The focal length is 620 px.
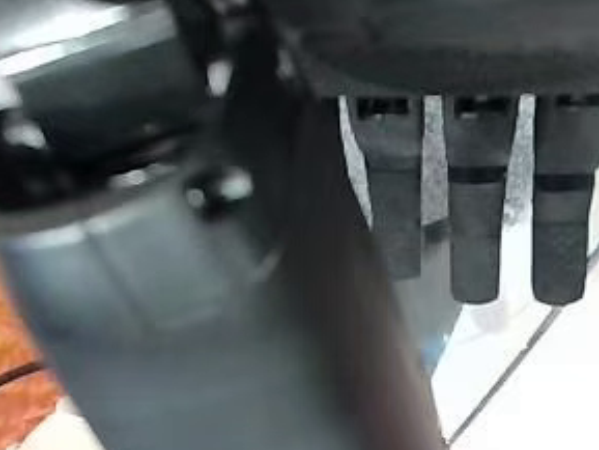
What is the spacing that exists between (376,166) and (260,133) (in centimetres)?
8.7

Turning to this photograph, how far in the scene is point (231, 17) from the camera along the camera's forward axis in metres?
0.058

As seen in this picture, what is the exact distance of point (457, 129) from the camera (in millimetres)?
139

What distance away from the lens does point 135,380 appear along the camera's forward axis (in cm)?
5.5

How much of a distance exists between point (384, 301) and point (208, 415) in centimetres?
2.4

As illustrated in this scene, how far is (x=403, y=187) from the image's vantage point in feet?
0.476

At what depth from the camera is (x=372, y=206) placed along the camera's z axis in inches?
5.80

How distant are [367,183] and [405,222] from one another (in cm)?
1.5

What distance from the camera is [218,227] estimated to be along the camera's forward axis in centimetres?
5.0

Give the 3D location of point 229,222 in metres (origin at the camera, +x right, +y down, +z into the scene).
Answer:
(-0.005, 0.000, 0.050)

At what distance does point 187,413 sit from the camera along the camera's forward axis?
56mm

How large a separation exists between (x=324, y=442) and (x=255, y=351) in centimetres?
1.3

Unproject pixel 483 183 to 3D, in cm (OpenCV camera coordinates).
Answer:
(4.6, -1.1, 15.0)

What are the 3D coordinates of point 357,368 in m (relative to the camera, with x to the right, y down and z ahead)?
(0.006, 0.014, 0.061)

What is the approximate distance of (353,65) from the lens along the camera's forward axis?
0.072 meters

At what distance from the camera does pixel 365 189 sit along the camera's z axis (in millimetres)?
144

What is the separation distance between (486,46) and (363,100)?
6.7cm
